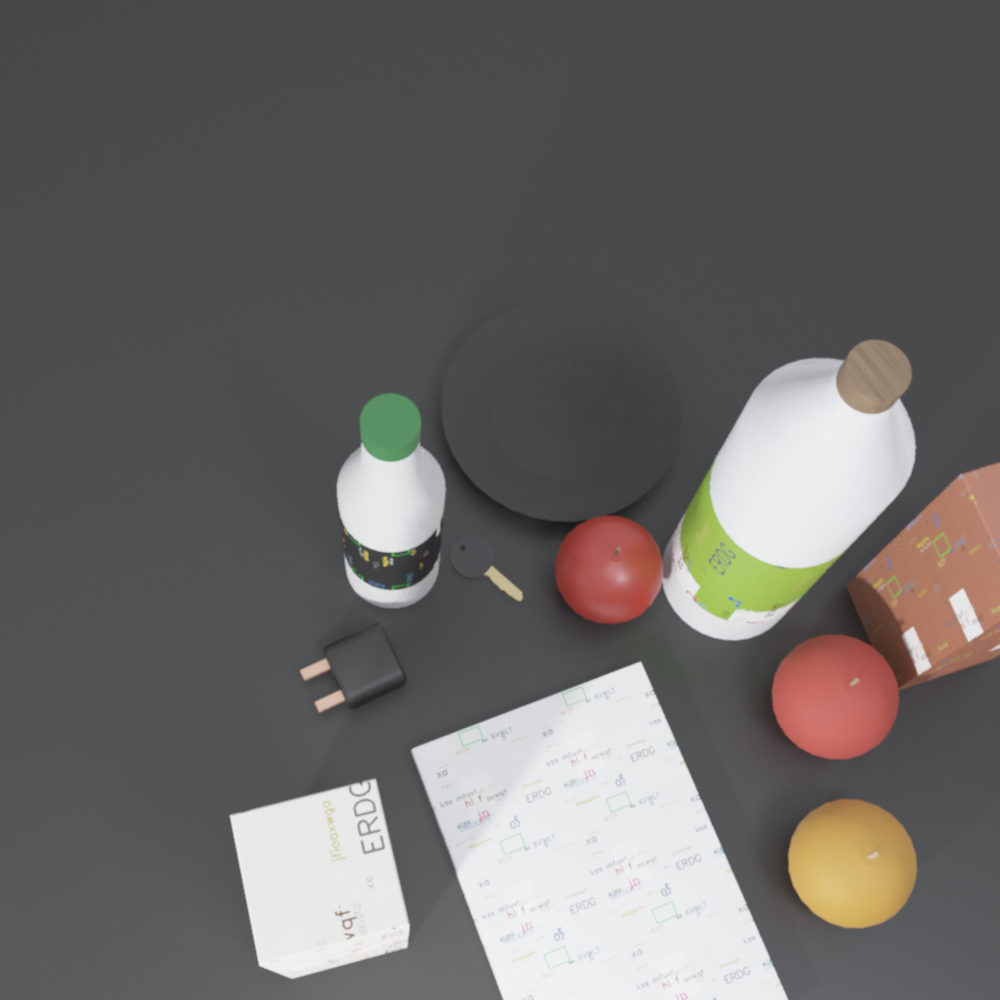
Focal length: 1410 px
Which is nearest the camera out of the box at pixel column 321, row 880 and the bottle at pixel column 391, row 506?
(A) the box
(B) the bottle
A
Range to the key at pixel column 480, row 564?
(A) 91.2 centimetres
(B) 159.5 centimetres
(C) 52.2 centimetres
A
Tell me the distance between the camera and the spot at column 38, row 880.
(A) 83.0 centimetres
(B) 157.5 centimetres
A
